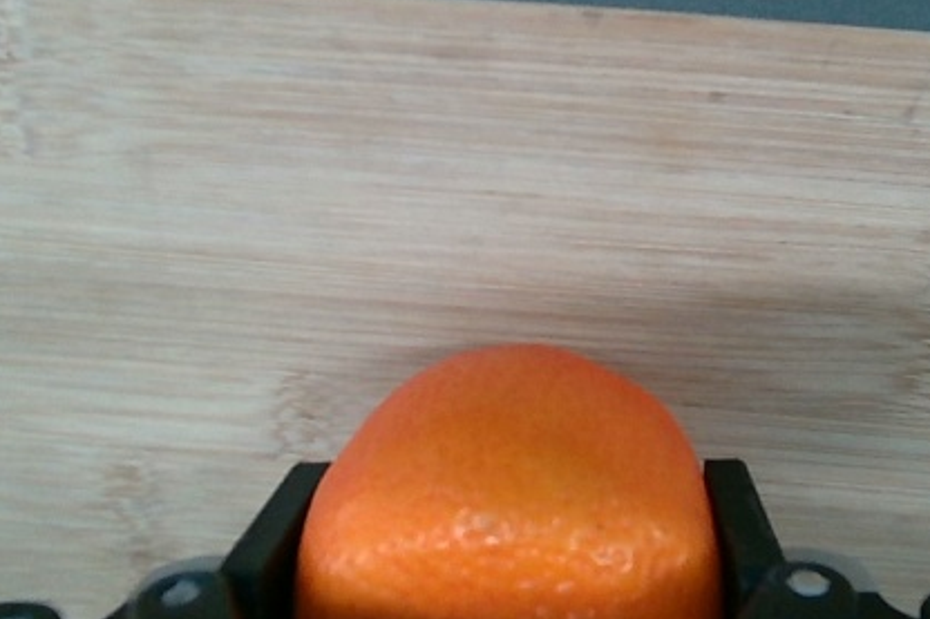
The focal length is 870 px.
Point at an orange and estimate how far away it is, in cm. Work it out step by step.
Pixel: (508, 562)
Opposite edges: (302, 539), (714, 539)
Span in the image = 714 − 302 = 412 px
Real span ≈ 5.9 cm
Distance = focal length × real span ÷ span in the image = 870 × 5.9 ÷ 412 = 12.5 cm
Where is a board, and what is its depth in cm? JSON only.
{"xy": [924, 275], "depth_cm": 16.1}
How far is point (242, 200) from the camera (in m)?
0.165
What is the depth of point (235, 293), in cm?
16.7
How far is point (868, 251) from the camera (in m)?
0.161
